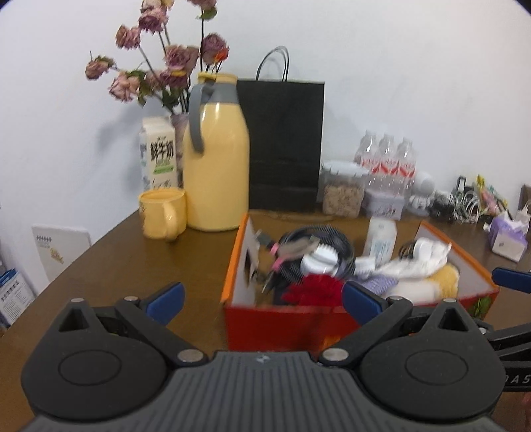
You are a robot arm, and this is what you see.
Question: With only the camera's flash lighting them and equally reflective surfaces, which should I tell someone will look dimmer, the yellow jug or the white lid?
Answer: the yellow jug

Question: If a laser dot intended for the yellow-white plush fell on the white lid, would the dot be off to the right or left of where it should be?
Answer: left

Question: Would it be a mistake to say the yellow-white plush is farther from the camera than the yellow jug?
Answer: yes

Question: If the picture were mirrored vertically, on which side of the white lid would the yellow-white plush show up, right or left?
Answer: right

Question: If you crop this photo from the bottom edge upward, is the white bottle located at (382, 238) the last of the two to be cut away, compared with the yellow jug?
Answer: no

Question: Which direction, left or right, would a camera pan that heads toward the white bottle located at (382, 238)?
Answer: right

